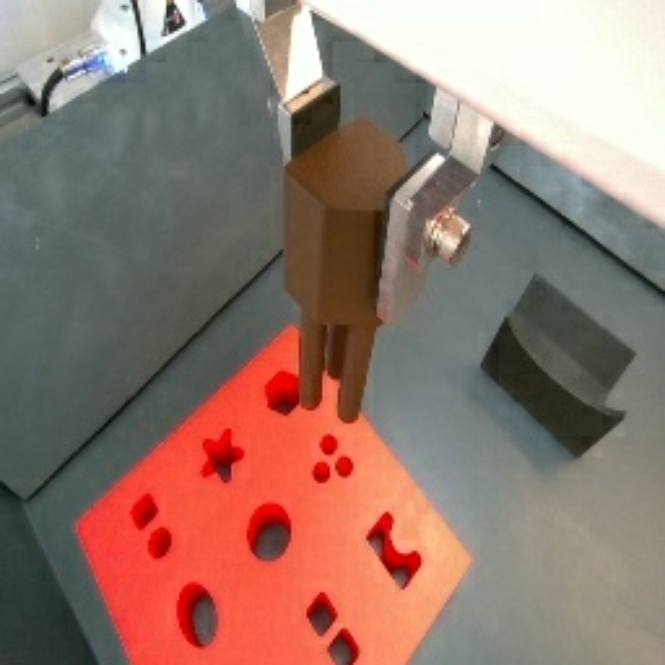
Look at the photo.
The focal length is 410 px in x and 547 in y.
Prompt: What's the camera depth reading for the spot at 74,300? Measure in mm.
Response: 386

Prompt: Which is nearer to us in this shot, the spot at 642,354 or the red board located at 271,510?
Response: red board located at 271,510

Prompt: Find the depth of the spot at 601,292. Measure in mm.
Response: 506

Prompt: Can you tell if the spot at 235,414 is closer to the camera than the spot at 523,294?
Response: Yes.

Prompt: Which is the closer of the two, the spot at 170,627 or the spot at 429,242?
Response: spot at 429,242

